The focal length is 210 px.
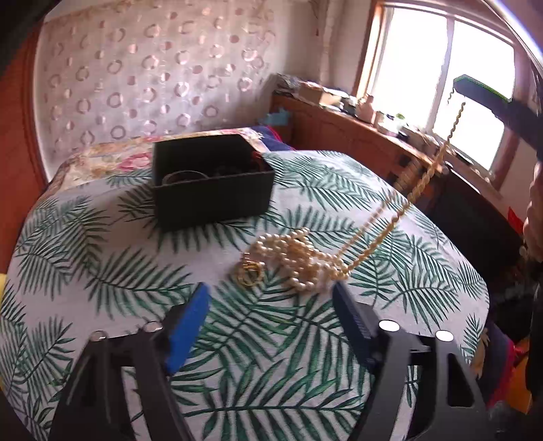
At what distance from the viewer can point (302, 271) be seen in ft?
0.606

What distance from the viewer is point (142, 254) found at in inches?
6.91

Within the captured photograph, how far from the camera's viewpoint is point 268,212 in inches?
9.87

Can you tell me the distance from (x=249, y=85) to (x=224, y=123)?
0.479 metres

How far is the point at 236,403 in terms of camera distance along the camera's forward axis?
0.101 metres

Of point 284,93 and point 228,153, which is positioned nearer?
point 228,153

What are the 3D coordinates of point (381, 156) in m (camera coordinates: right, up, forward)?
(0.725, 0.489, 1.173)

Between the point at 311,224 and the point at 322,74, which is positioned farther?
the point at 322,74

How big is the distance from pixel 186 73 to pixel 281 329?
2.078 meters

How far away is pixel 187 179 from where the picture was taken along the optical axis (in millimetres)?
250

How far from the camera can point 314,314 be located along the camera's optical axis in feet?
0.534

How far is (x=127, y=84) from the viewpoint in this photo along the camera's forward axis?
1.132 meters

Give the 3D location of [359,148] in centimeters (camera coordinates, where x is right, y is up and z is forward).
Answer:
(62.6, 58.5, 129.9)

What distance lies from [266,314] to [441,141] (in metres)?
1.779

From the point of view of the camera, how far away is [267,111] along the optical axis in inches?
79.43

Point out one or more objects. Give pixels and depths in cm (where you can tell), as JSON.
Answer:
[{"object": "palm-leaf cloth", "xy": [101, 272], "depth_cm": 14.9}, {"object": "sunlit window", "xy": [441, 85]}, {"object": "gold rope chain", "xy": [421, 185]}]

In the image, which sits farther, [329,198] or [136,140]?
[136,140]

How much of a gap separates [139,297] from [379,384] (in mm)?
175
